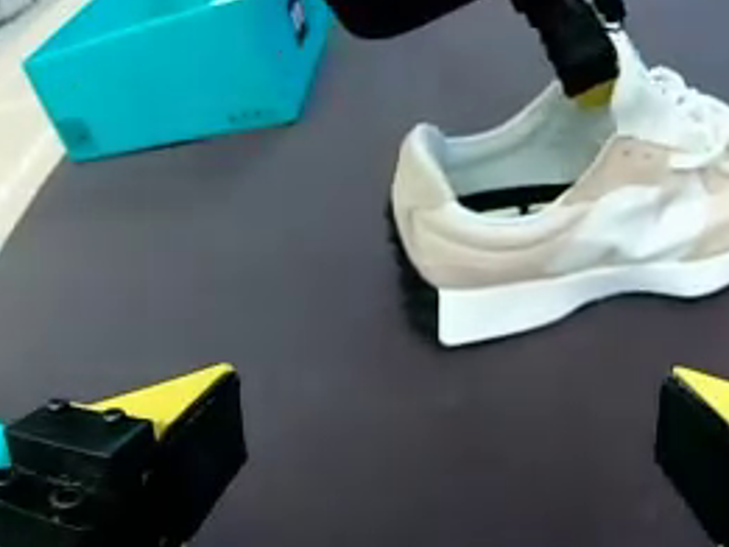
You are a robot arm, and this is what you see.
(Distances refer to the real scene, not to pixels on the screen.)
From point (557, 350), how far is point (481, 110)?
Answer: 26.1 centimetres.
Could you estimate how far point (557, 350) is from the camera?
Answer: 32.7 centimetres.
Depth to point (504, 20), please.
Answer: 61.4 centimetres.
